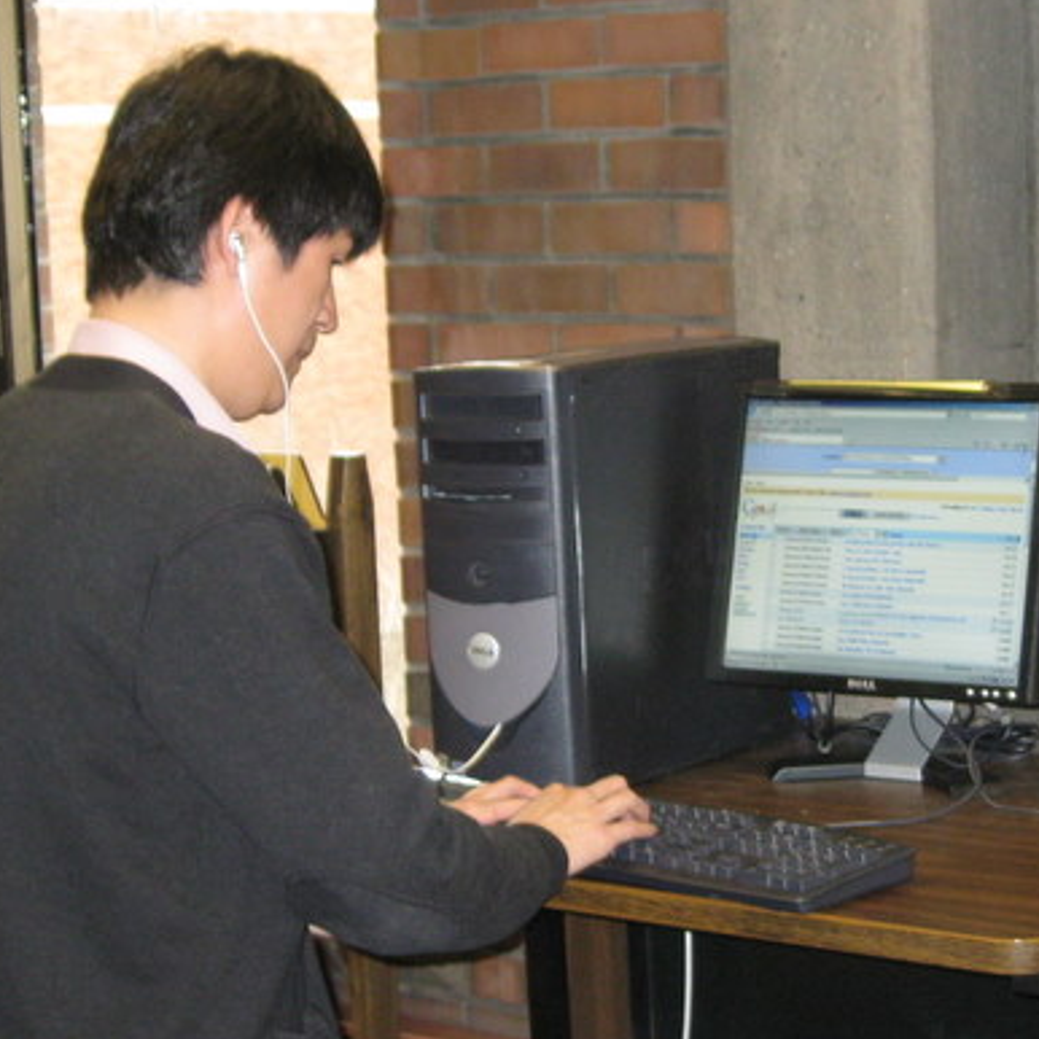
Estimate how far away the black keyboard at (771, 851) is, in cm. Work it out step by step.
Opposite edges: (590, 876), (914, 861)
Actual size ≈ 25.5 cm
Size in the image = √((914 - 590)² + (876 - 861)²) = 324 px
Focal length ≈ 2690 px
Distance from the camera = focal length · actual size / size in the image = 2690 · 25.5 / 324 = 211.7 cm
